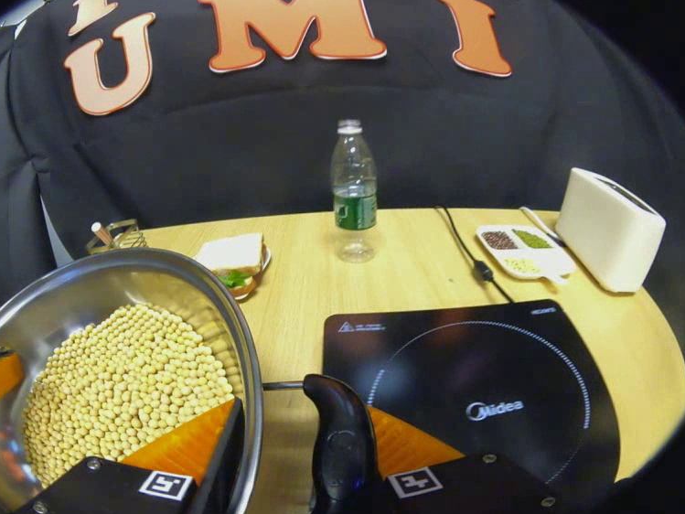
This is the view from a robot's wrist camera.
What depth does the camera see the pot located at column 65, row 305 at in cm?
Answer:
~16 cm.
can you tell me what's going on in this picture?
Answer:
a gripper with orange fingers is in front of a wooden table set up with cooking things, including a metal pan full of pale round beans and a black midea cooktop, with a dark cloth backdrop behind.
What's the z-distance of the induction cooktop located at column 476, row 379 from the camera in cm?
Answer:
~20 cm.
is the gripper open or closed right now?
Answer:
it's open, with its two orange fingers apart.
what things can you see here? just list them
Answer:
a metal pan of pale beans, a black cooktop, a plastic bottle, a sandwich, a white divided dish, a white toaster-like appliance, a black cord, a wooden table and orange letters on a dark cloth.
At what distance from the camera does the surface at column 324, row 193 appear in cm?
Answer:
~64 cm.
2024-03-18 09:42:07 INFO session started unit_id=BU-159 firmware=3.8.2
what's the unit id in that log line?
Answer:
the unit id is BU-159.
